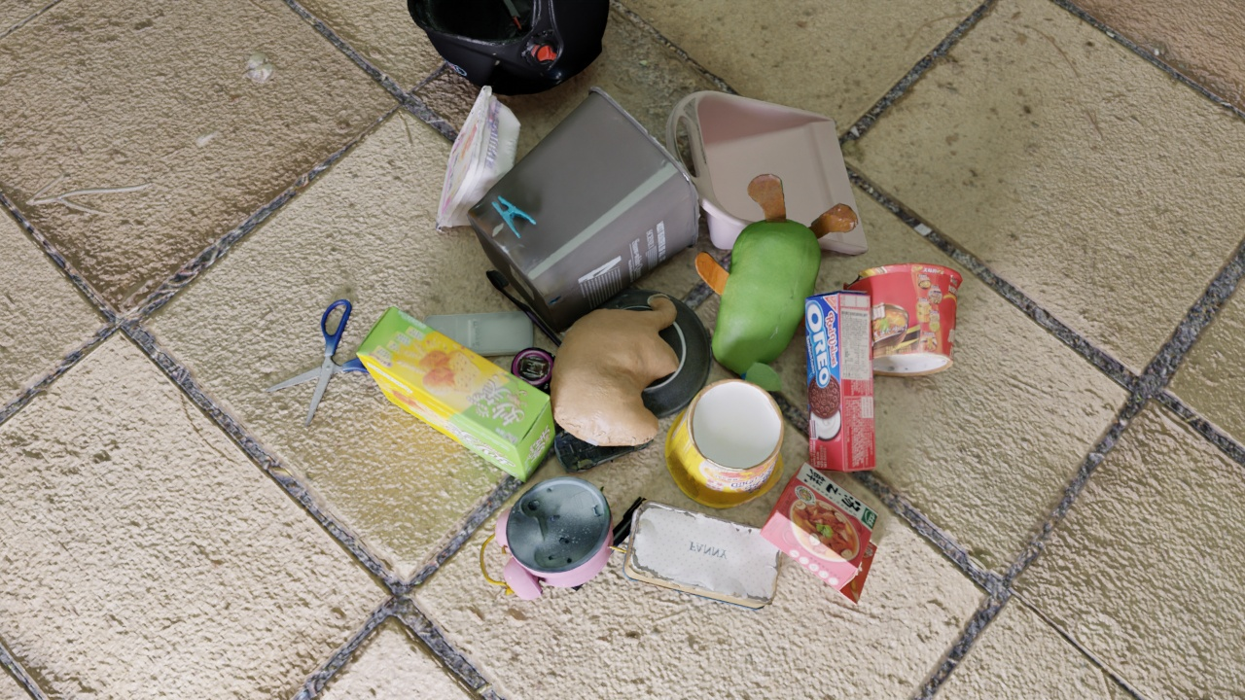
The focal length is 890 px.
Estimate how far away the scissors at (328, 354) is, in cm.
109.9
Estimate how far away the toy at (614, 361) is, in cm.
104.5
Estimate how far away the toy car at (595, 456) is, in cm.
105.4
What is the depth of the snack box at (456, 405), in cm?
100.6
